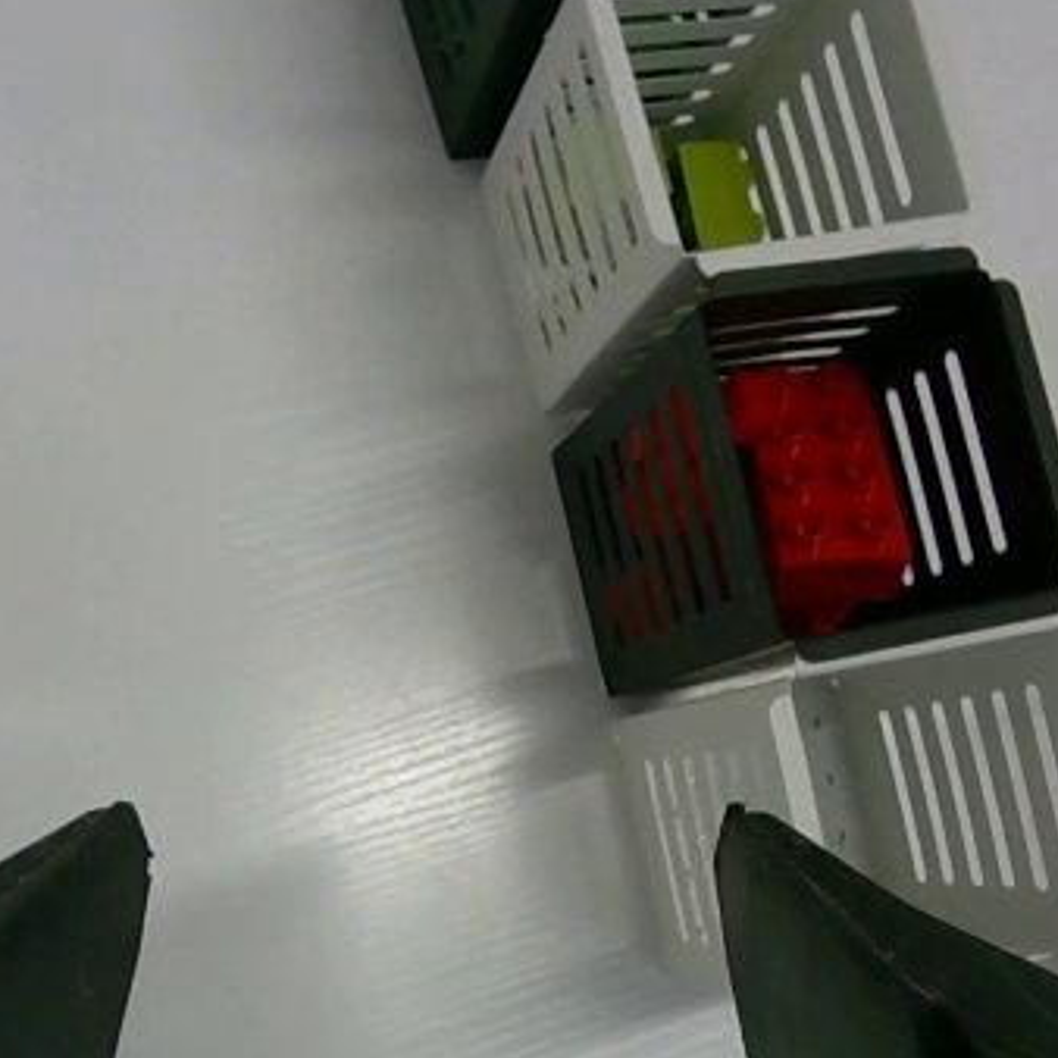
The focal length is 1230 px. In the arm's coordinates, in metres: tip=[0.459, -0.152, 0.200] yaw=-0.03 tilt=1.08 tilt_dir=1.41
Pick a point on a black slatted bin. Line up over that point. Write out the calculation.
Black slatted bin: pixel (652, 483)
Going straight down, the gripper lands at: (290, 889)
Error right in the image ≈ 0.078 m
Error up in the image ≈ 0.094 m
Image right, in the arm's axes = (cos(yaw), sin(yaw)) = (cos(-0.03), sin(-0.03)) = (1.000, -0.030)
Image up, in the arm's axes = (-sin(yaw), cos(yaw)) = (0.030, 1.000)
Move = error right × image right + error up × image up = 0.078 × (1.000, -0.030) + 0.094 × (0.030, 1.000) = (0.081, 0.092) m
Target = tip + move = (0.459, -0.152) + (0.081, 0.092) = (0.540, -0.060) m
Distance to move = √(0.081² + 0.092²) = 0.123 m
Lined up before the move (within 0.02 m)? 0.123 ≥ 0.02, so no
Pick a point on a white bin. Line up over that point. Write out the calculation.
White bin: pixel (777, 45)
Going straight down, the gripper lands at: (290, 889)
Error right in the image ≈ 0.118 m
Error up in the image ≈ 0.222 m
Image right, in the arm's axes = (cos(yaw), sin(yaw)) = (cos(-0.03), sin(-0.03)) = (1.000, -0.030)
Image up, in the arm's axes = (-sin(yaw), cos(yaw)) = (0.030, 1.000)
Move = error right × image right + error up × image up = 0.118 × (1.000, -0.030) + 0.222 × (0.030, 1.000) = (0.125, 0.218) m
Target = tip + move = (0.459, -0.152) + (0.125, 0.218) = (0.584, 0.066) m
Distance to move = √(0.125² + 0.218²) = 0.251 m
Lined up before the move (within 0.02 m)? 0.251 ≥ 0.02, so no
